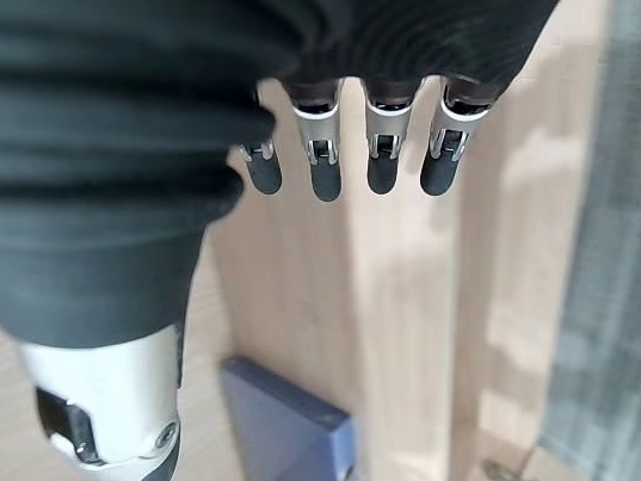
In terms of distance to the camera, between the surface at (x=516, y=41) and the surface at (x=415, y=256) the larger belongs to the surface at (x=415, y=256).
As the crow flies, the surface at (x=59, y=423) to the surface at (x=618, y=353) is 74.9 cm.
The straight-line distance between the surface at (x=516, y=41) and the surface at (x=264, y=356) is 39.4 cm.
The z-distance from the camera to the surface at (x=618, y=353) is 58.6 cm.
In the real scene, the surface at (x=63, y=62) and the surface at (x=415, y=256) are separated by 24.4 cm, point to point.
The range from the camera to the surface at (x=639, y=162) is 51.6 cm.
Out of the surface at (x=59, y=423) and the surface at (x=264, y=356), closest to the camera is the surface at (x=59, y=423).
